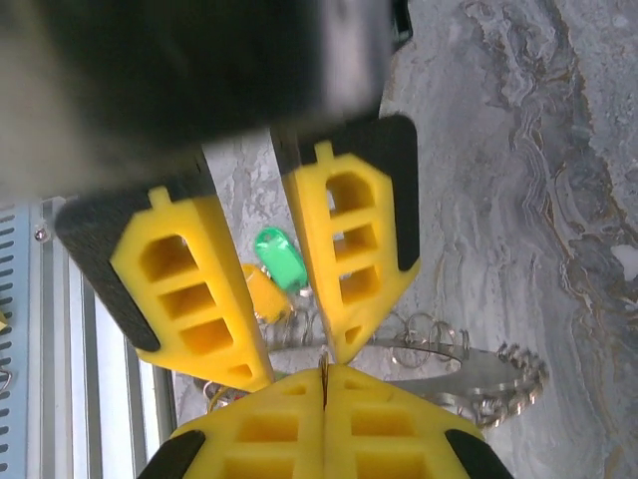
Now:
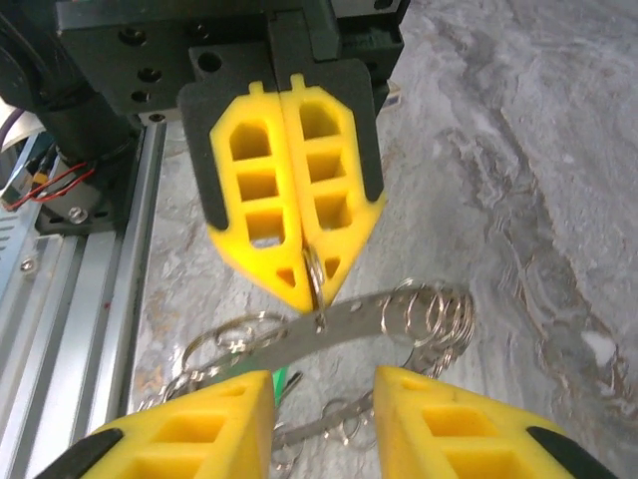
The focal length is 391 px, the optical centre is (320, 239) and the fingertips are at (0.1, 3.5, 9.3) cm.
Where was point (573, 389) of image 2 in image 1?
[596, 308]
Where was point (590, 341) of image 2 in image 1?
[620, 256]
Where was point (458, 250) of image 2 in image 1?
[479, 165]
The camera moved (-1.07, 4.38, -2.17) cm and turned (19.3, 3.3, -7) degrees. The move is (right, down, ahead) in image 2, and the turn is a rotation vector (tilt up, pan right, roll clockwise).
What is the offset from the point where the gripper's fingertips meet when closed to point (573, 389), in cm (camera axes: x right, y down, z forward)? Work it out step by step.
Same point in image 1: (596, 308)
Lens distortion: small
With the camera's turn undone = (596, 308) rotated by (-19.3, -3.3, 7) degrees = (580, 490)
Shift in y = 490 − 389 = 101 px
Pixels from centre = 490 − 239 = 251 px
Depth = (focal length × move down − pixels from centre × move ahead) ÷ shift = (391 × 4.38 − 251 × (-2.17)) ÷ 101 = (1712.58 − (-544.67)) ÷ 101 = 2257.25 ÷ 101 = 22.3 cm
Right of the camera ≈ 14.6 cm
Down from the camera ≈ 8.7 cm
Offset = (right, down, depth) − fingertips = (14.6, 8.7, 22.3) − (0.1, 3.5, 9.3) = (14.5, 5.2, 13.0) cm
Between the fingers? no
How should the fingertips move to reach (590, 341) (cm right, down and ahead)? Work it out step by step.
Same point in image 1: (620, 256)
Lens distortion: small
With the camera's turn undone = (620, 256) rotated by (-19.3, -3.3, 7) degrees = (598, 430)
Shift in y = 430 − 341 = 89 px
Pixels from centre = 430 − 239 = 191 px
Depth = (focal length × move down − pixels from centre × move ahead) ÷ shift = (391 × 4.38 − 191 × (-2.17)) ÷ 89 = (1712.58 − (-414.47)) ÷ 89 = 2127.05 ÷ 89 = 23.9 cm
Right of the camera ≈ 16.8 cm
Down from the camera ≈ 6.3 cm
Offset = (right, down, depth) − fingertips = (16.8, 6.3, 23.9) − (0.1, 3.5, 9.3) = (16.7, 2.8, 14.6) cm
Between the fingers? no
